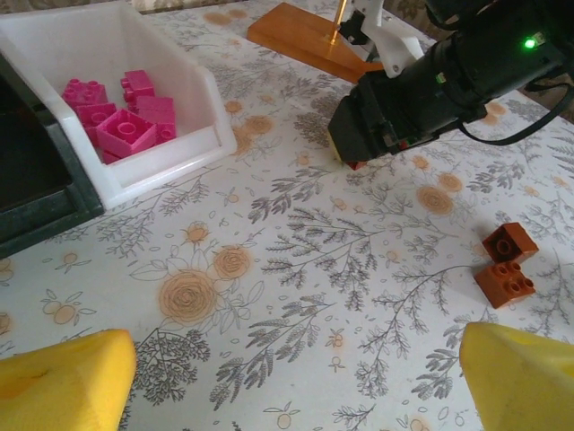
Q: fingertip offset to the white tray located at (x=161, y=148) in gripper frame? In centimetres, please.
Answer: Left: 10.1 centimeters, up: 0.2 centimeters and forward: 19.4 centimeters
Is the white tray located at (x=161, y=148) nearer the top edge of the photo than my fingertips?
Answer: Yes
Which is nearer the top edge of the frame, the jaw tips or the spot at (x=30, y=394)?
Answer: The jaw tips
